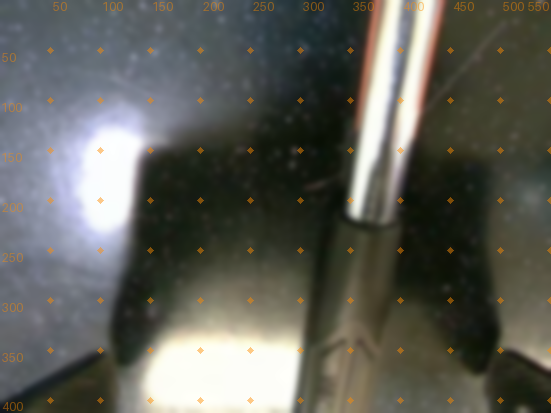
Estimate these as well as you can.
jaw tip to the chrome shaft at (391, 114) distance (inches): 2.4
